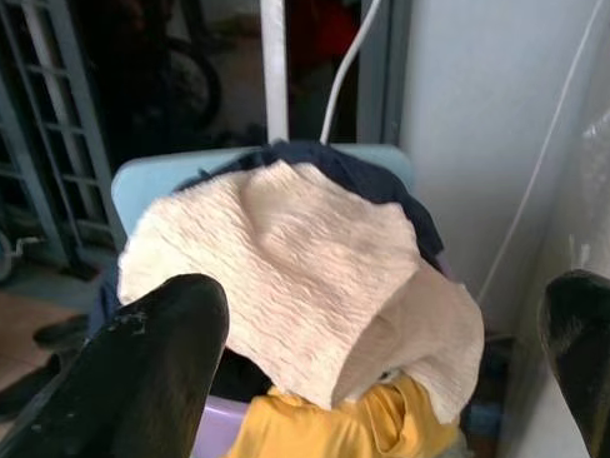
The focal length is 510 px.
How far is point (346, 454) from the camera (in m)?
0.374
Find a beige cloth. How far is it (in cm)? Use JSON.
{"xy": [339, 304], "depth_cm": 32.4}
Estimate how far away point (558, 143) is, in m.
0.936
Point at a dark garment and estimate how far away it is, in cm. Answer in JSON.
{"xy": [364, 179], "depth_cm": 43.8}
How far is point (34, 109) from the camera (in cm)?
117.7
